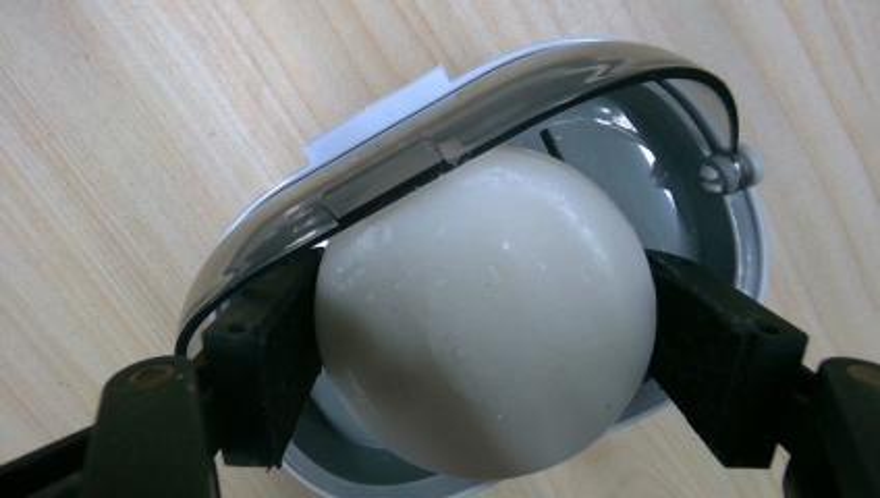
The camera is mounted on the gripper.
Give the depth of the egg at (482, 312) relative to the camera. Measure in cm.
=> Somewhere near 7.5 centimetres.
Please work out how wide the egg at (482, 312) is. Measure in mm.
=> 61 millimetres
